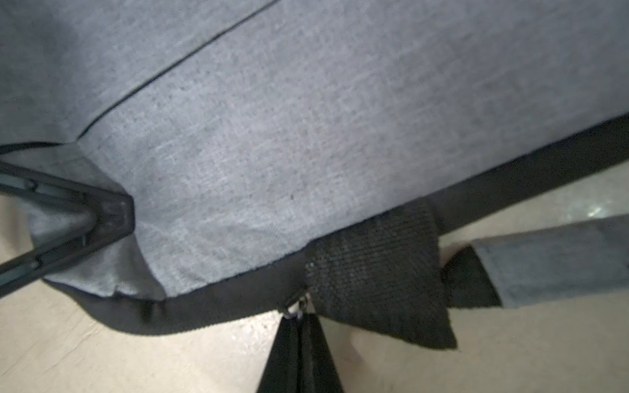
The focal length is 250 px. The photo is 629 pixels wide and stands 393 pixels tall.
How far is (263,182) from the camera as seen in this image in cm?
8.7

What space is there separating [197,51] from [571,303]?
0.150 metres

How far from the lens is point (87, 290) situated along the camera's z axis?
9.1 cm

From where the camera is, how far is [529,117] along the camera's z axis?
0.080m

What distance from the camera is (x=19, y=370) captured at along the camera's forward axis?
12.2 cm

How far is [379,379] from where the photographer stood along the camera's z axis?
0.098 meters

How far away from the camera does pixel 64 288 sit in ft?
0.304

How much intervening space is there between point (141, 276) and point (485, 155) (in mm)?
131

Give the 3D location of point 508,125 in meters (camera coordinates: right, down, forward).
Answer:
(0.060, -0.021, 0.081)

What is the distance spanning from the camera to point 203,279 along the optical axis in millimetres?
100

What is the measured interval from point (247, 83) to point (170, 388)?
125mm

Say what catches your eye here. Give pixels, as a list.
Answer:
- black zipper band (217,308)

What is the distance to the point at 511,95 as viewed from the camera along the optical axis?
7.9cm

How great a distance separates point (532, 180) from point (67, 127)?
164 mm

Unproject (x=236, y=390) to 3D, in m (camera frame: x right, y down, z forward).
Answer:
(-0.033, 0.076, 0.105)
